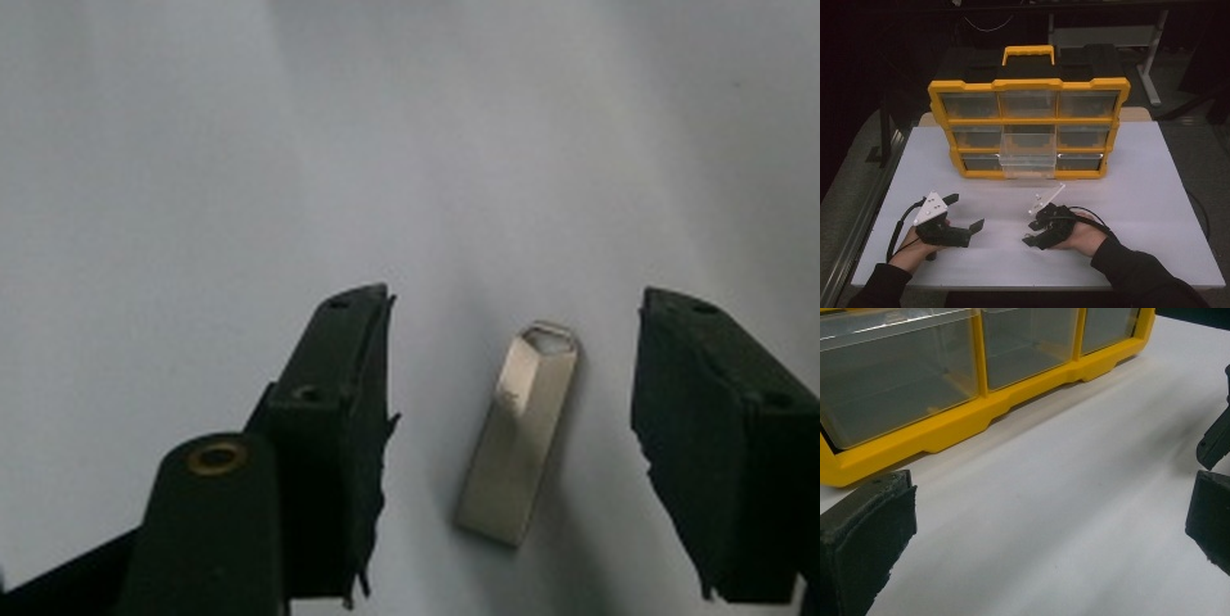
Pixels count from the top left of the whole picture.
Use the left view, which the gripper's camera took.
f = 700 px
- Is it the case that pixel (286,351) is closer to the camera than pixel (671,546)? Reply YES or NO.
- NO.
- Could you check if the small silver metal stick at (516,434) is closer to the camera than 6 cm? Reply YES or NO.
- NO.
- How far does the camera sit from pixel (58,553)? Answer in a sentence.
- The depth is 13.5 cm.
